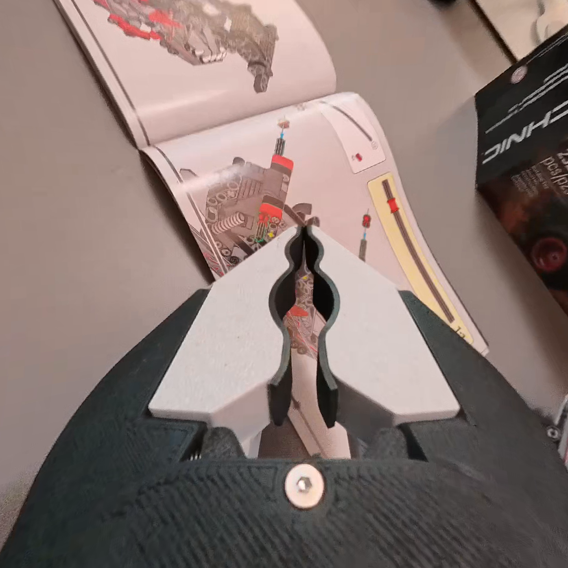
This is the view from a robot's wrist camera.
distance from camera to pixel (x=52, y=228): 14.0 cm
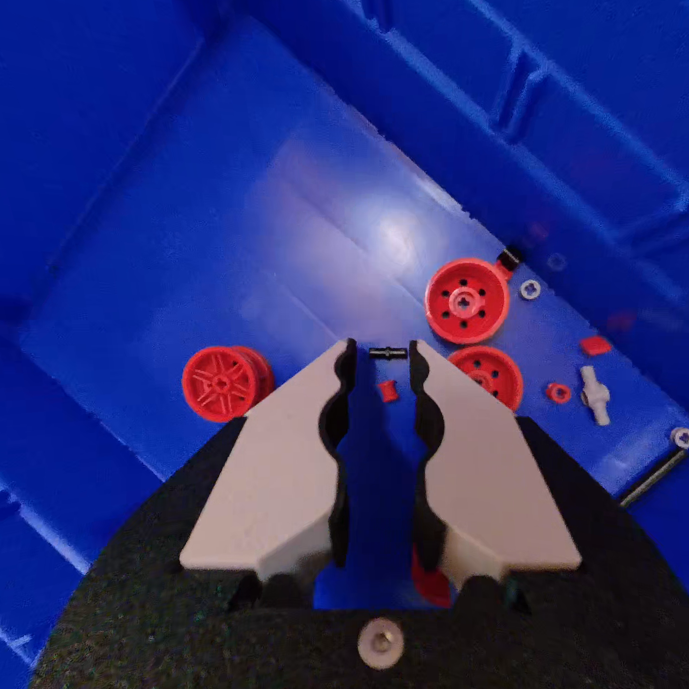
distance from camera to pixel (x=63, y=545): 13.8 cm
